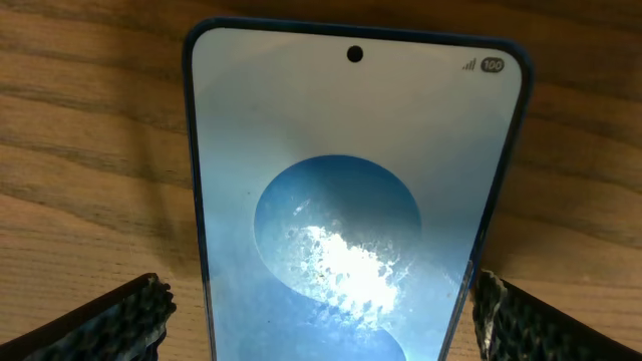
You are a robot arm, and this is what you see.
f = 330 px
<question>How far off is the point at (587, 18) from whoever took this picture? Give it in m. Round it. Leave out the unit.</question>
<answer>0.07</answer>
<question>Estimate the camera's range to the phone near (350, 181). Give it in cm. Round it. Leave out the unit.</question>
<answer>8</answer>
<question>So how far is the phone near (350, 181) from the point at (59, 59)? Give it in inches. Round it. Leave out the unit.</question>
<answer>3</answer>
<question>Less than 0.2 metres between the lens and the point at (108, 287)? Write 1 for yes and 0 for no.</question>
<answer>1</answer>
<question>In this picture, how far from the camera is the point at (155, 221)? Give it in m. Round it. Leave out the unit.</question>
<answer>0.10</answer>
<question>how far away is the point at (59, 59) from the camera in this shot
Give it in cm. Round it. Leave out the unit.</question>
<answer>8</answer>
